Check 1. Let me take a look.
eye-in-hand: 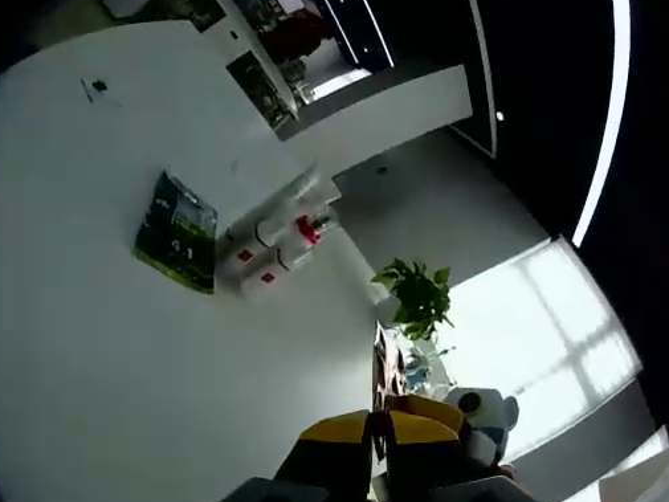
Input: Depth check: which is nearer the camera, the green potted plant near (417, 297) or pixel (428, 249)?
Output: green potted plant near (417, 297)
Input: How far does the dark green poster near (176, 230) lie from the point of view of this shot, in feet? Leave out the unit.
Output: 1.0
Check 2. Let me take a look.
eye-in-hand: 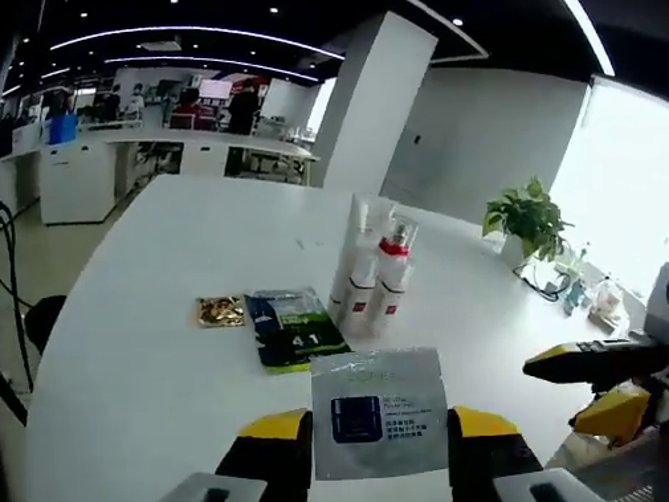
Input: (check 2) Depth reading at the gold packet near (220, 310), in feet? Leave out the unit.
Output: 1.2
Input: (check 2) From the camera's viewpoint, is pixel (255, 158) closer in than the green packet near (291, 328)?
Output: No
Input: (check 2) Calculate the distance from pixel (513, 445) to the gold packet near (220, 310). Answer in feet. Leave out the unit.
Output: 1.2
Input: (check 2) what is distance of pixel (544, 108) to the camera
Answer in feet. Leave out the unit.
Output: 6.2
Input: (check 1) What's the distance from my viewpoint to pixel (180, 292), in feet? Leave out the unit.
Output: 0.9
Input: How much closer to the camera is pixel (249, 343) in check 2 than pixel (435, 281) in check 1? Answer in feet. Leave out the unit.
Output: 2.9
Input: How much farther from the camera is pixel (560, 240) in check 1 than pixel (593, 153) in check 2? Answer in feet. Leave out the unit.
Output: 2.2
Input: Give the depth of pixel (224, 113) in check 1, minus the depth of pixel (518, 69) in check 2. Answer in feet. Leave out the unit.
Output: -4.9
